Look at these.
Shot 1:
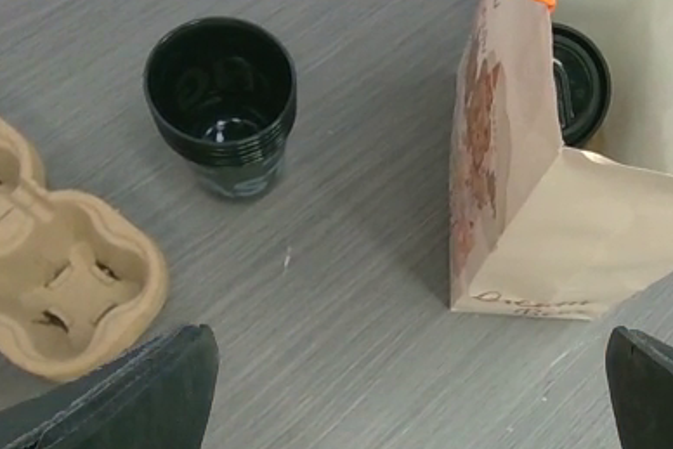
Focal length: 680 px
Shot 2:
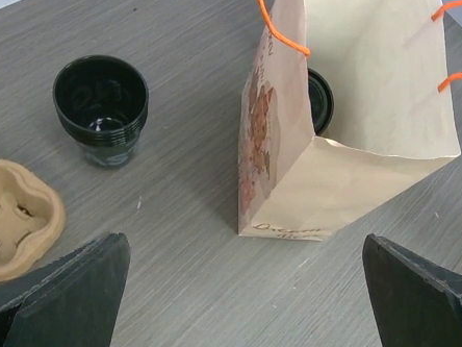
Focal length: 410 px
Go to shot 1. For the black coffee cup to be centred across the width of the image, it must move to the right.
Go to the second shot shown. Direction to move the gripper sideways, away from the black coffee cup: left.
